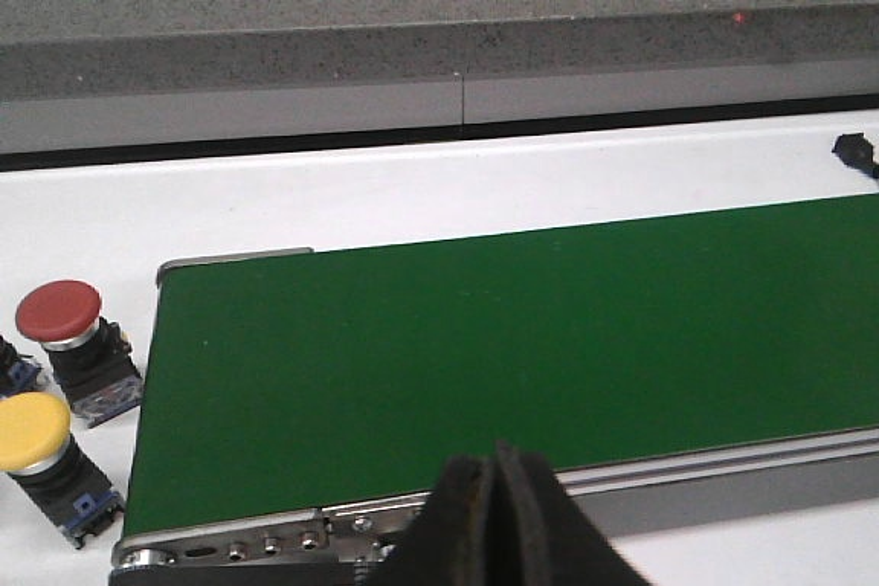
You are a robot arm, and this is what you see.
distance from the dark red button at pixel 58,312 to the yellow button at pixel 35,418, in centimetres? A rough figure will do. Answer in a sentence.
The actual distance between the dark red button at pixel 58,312 and the yellow button at pixel 35,418 is close to 6 cm.

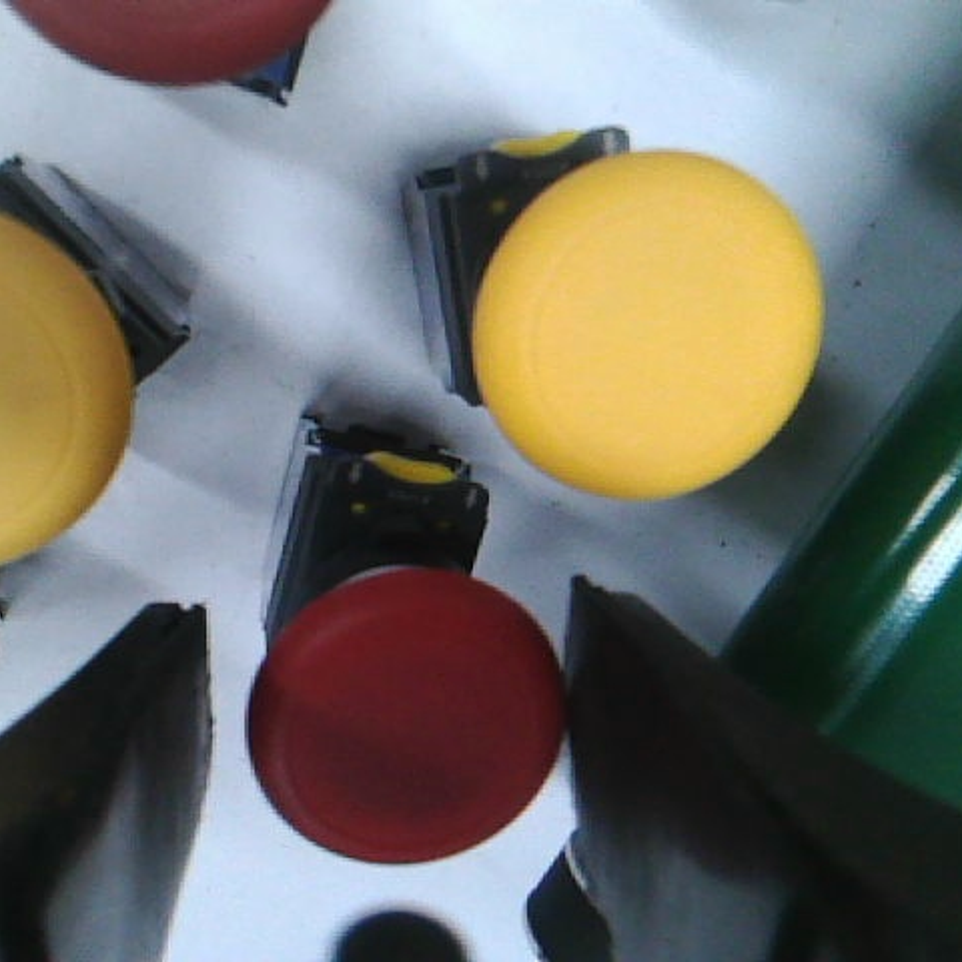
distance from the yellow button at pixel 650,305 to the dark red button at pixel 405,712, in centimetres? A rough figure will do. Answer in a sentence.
The actual distance between the yellow button at pixel 650,305 and the dark red button at pixel 405,712 is close to 5 cm.

